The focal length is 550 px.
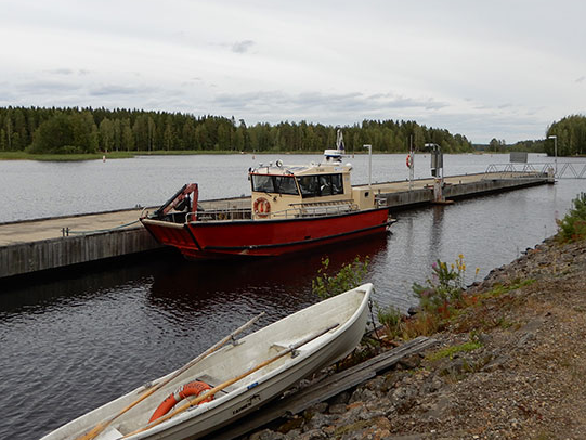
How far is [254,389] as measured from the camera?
300 inches

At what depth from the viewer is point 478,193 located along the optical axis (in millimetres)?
52173

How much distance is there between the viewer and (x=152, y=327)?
15.3 m

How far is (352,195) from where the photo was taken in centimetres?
2788

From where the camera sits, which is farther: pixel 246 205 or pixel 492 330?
pixel 246 205

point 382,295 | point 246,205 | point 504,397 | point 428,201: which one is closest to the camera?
point 504,397

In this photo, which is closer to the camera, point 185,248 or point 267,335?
point 267,335

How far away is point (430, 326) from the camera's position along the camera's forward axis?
11.1 meters

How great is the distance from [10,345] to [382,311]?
30.7 ft

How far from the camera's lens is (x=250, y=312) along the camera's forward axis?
16680mm

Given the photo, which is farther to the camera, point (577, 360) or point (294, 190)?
point (294, 190)

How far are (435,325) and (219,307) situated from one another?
8.03m

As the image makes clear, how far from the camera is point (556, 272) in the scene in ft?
47.7

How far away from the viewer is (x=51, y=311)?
16.5m

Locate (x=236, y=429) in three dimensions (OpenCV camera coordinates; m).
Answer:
(-0.81, 2.99, 7.94)

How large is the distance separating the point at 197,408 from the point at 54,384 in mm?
5681

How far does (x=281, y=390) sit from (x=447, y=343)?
3.23 metres

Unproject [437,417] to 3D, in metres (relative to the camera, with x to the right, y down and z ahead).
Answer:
(1.68, 2.30, 6.46)

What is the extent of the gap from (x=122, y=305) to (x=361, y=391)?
11257 mm

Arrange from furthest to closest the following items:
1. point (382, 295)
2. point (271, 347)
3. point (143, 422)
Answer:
point (382, 295) > point (271, 347) > point (143, 422)

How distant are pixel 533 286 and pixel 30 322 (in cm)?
1328

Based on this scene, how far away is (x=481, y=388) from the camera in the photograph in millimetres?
6975

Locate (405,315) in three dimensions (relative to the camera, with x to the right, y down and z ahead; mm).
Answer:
(2966, 2519, 14506)
